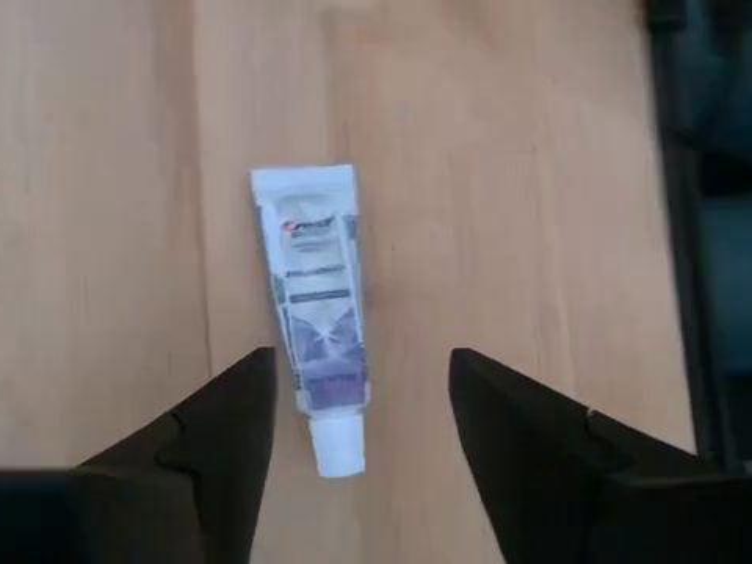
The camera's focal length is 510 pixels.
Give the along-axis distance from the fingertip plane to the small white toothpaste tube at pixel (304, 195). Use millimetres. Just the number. 78
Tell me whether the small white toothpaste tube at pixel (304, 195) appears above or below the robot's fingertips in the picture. above
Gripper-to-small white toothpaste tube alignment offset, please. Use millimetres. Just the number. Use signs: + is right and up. (-16, 26)
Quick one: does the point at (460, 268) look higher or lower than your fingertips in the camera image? higher
